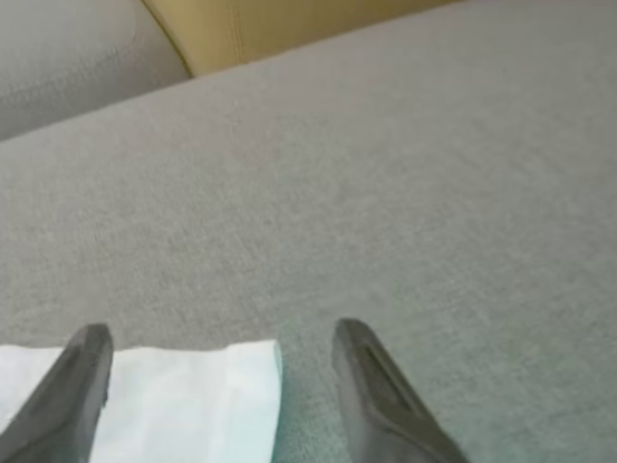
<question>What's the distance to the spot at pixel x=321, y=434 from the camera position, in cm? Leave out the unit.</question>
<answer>14.3</answer>
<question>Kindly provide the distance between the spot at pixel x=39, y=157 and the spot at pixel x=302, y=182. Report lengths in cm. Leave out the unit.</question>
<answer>14.3</answer>
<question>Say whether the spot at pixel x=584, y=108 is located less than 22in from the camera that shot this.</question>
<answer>Yes</answer>
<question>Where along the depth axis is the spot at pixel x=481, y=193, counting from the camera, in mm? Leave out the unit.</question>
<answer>217</answer>
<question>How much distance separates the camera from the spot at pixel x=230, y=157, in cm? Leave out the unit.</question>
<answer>24.7</answer>
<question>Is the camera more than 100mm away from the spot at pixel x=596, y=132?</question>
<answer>Yes</answer>
